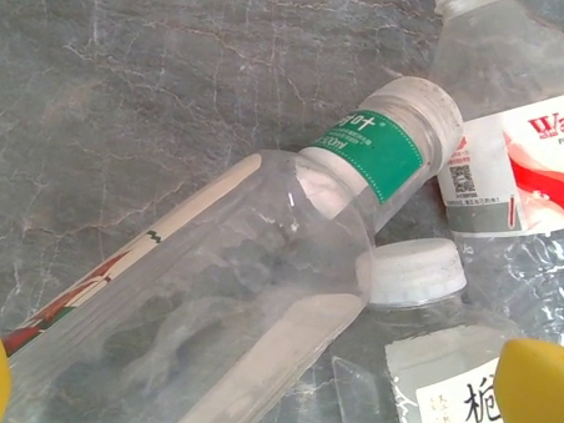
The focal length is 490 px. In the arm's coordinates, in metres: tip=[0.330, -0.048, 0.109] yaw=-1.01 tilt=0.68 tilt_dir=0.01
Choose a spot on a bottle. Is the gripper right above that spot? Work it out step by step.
Bottle: at (149, 366)
Where the gripper would land: (175, 314)
Gap right in the image ≈ -0.002 m
Gap up in the image ≈ -0.025 m
Image right, in the arm's axes = (cos(yaw), sin(yaw)) = (cos(-1.01), sin(-1.01)) = (0.532, -0.847)
Image up, in the arm's axes = (-sin(yaw), cos(yaw)) = (0.847, 0.532)
Move = gap right · image right + gap up · image up = -0.002 · (0.532, -0.847) + (-0.025) · (0.847, 0.532) = (-0.022, -0.012) m
Target = tip + move = (0.330, -0.048) + (-0.022, -0.012) = (0.308, -0.060) m
Distance to move = √((-0.022)² + (-0.012)²) = 0.025 m
Lined up (within 0.02 m)? 0.025 ≥ 0.02, so no
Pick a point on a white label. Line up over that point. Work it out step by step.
White label: at (534, 169)
Where the gripper would land: (175, 314)
Gap right in the image ≈ 0.133 m
Gap up in the image ≈ 0.046 m
Image right, in the arm's axes = (cos(yaw), sin(yaw)) = (cos(-1.01), sin(-1.01)) = (0.532, -0.847)
Image up, in the arm's axes = (-sin(yaw), cos(yaw)) = (0.847, 0.532)
Move = gap right · image right + gap up · image up = 0.133 · (0.532, -0.847) + 0.046 · (0.847, 0.532) = (0.110, -0.088) m
Target = tip + move = (0.330, -0.048) + (0.110, -0.088) = (0.440, -0.136) m
Distance to move = √(0.110² + (-0.088)²) = 0.141 m
Already lined up (within 0.02 m)? 0.141 ≥ 0.02, so no
